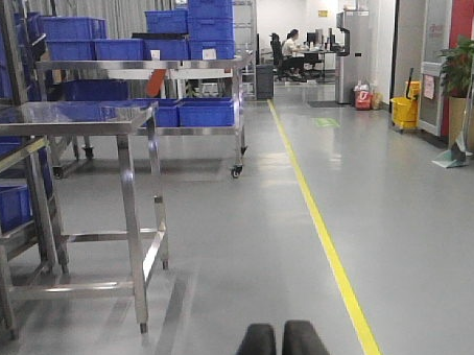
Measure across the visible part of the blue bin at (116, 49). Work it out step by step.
True size ~ 36.6 cm
Opposite edges: (95, 49), (144, 49)
Apparent size = 144 - 95 = 49 px
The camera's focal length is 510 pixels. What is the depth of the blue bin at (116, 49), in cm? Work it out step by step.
Distance = focal length * true size / apparent size = 510 * 36.6 / 49 = 380.9 cm
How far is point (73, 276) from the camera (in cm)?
234.5
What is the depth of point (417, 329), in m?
1.919
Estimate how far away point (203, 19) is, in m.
3.842
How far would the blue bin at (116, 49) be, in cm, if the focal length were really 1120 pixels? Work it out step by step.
Distance = focal length * true size / apparent size = 1120 * 36.6 / 49 = 836.6 cm
